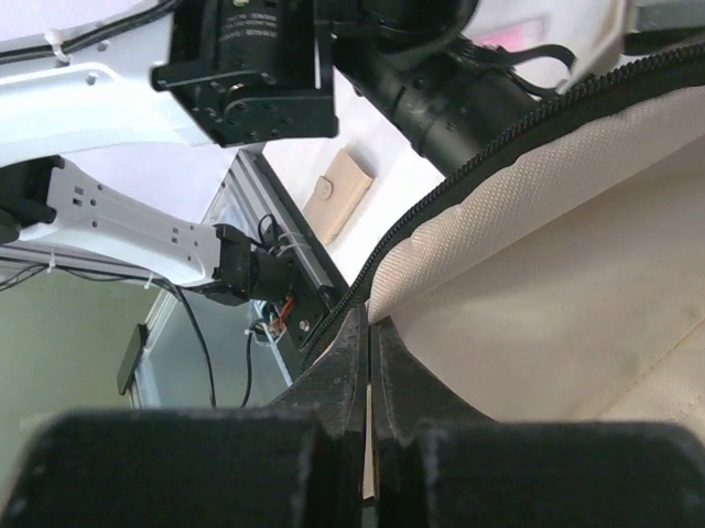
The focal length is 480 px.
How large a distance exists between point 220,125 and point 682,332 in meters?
0.26

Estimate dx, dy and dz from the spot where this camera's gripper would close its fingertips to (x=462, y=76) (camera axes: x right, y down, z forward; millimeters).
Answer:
(46, -106, 73)

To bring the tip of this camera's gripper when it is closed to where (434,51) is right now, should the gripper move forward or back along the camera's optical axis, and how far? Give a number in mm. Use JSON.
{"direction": "forward", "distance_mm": 70}

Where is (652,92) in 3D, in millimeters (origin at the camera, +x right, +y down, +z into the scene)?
(85, -48, 129)

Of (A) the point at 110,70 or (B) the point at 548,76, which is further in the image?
(B) the point at 548,76

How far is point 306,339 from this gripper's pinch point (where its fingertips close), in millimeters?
471

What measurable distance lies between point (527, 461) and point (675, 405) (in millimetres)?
256

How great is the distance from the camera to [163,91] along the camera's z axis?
236mm

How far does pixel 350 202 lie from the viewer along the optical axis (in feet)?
1.92

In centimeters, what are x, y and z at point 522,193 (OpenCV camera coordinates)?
(4.8, -2.0, 13.2)

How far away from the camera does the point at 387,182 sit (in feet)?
1.85

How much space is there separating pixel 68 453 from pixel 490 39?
53.8 centimetres

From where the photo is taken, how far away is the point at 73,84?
0.807 ft

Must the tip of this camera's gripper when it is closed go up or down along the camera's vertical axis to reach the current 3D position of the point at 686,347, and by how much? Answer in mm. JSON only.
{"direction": "down", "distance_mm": 24}

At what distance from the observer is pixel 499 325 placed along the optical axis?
18.1 centimetres

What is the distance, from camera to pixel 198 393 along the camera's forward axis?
808mm

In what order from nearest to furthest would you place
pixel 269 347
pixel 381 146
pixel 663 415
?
1. pixel 663 415
2. pixel 381 146
3. pixel 269 347

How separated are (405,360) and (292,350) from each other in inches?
21.61

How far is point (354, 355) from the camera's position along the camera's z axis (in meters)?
0.10

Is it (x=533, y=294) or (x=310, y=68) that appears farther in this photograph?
(x=310, y=68)

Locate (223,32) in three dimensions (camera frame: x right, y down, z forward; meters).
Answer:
(-0.062, -0.111, 0.230)

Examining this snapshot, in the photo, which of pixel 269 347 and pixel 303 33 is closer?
pixel 303 33

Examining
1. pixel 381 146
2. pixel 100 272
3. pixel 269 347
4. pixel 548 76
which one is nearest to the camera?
pixel 548 76

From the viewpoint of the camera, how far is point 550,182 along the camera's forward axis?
0.444 feet

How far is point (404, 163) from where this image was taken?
546 mm

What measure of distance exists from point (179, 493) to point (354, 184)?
565 millimetres

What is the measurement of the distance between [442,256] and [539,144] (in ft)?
0.13
